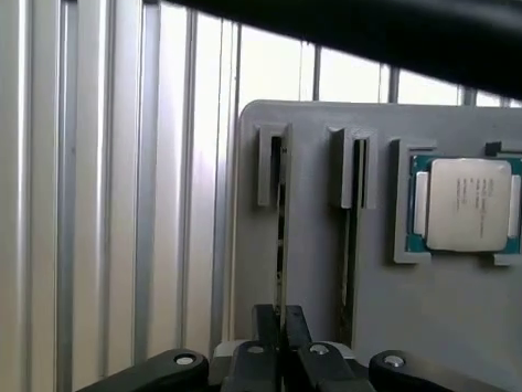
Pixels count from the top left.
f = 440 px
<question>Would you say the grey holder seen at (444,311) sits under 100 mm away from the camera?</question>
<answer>No.</answer>
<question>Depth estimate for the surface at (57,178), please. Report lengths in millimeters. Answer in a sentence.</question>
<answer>The range from the camera to the surface at (57,178) is 212 mm.</answer>
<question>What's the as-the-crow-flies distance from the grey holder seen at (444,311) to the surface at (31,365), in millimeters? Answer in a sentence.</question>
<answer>The vector from the grey holder seen at (444,311) to the surface at (31,365) has a length of 208 mm.</answer>
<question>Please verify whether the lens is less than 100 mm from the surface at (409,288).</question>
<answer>No.</answer>
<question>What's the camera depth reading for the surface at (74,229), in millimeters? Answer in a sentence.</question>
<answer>The distance between the lens and the surface at (74,229) is 214 mm.</answer>
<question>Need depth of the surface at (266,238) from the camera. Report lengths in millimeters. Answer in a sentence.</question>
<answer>By my estimate, the surface at (266,238) is 211 mm from the camera.</answer>
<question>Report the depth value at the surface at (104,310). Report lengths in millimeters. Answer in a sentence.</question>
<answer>From where the picture was taken, the surface at (104,310) is about 215 mm away.</answer>
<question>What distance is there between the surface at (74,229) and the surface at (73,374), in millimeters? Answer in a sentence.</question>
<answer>The distance from the surface at (74,229) to the surface at (73,374) is 74 mm.</answer>
